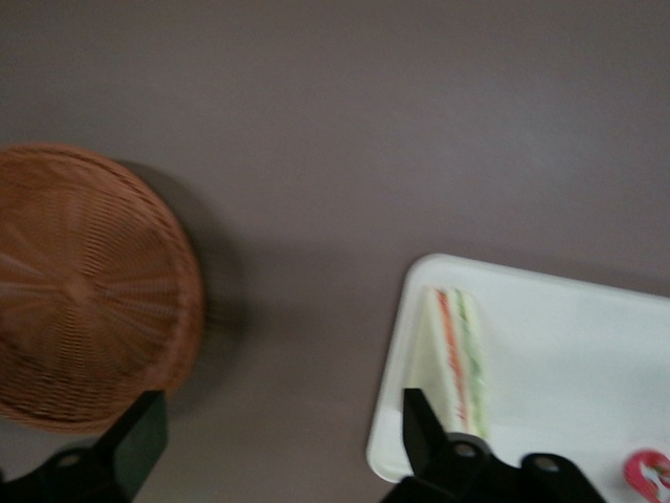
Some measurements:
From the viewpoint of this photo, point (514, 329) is 431 mm away.
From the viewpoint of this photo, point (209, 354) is 454 mm away.
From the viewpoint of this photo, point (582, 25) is 380 mm away.
